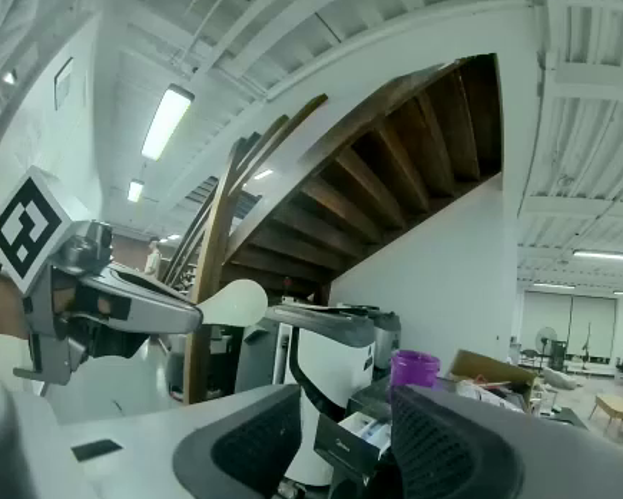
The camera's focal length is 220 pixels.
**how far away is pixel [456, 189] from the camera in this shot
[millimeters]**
1762 millimeters

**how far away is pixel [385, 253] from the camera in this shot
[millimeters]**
2158 millimeters

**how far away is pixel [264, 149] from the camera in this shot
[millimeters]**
1539 millimeters

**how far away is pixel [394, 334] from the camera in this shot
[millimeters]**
1540 millimeters

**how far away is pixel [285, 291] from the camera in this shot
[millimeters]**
2043 millimeters

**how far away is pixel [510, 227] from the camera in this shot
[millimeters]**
1634 millimeters

